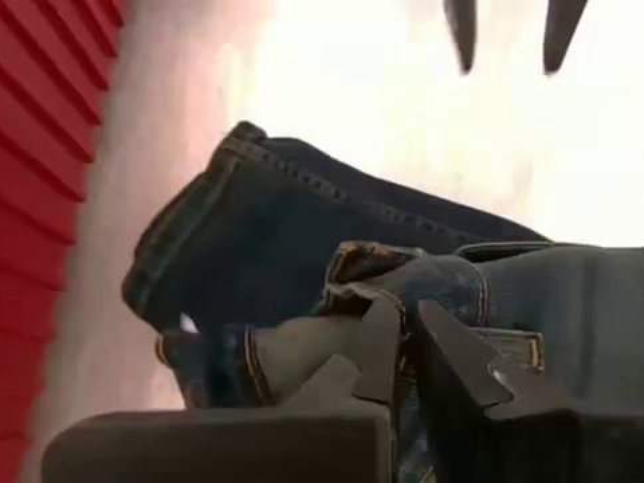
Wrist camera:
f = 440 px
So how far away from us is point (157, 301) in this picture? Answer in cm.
I'd estimate 30.0 centimetres.
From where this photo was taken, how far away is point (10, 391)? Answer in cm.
Roughly 25.6 centimetres.
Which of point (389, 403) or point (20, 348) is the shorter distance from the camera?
That's point (389, 403).
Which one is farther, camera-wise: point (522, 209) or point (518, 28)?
The more distant is point (518, 28).
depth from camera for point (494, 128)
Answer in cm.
About 37.5 centimetres.
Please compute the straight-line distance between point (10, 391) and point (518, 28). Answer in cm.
The distance is about 49.9 centimetres.
